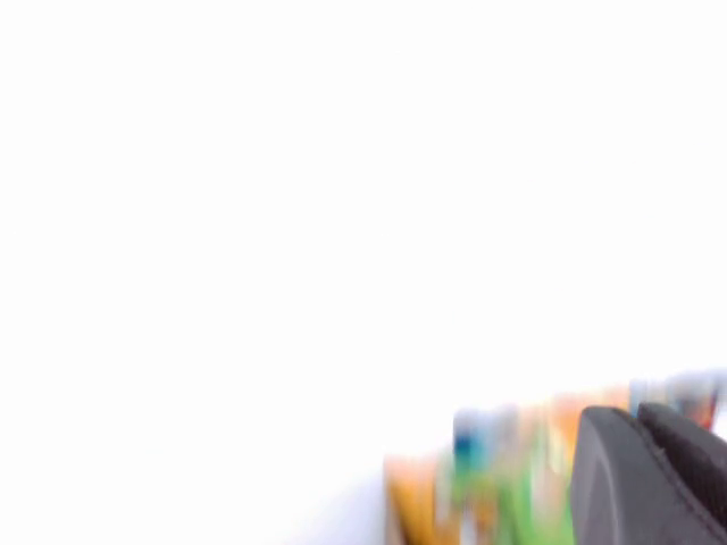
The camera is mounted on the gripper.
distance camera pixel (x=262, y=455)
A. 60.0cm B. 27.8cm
A.
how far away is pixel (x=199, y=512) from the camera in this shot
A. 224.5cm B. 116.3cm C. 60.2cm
C.
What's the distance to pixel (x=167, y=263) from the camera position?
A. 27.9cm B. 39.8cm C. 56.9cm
C.
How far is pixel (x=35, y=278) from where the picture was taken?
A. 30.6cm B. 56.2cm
B.
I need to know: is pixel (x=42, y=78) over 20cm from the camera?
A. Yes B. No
A.
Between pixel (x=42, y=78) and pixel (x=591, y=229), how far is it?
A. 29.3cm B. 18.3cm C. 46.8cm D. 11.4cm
C.
